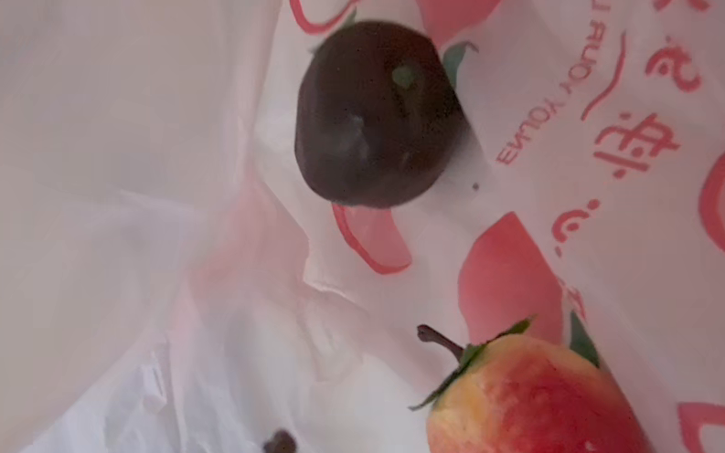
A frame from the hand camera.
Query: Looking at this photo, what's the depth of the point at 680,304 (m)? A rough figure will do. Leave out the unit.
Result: 0.16
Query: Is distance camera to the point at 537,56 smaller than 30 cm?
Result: yes
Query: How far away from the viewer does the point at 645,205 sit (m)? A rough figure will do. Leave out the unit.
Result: 0.17
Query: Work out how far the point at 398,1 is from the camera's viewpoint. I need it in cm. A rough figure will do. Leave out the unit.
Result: 25
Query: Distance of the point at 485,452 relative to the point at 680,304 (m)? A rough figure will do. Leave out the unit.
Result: 0.06
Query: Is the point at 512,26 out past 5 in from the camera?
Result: yes
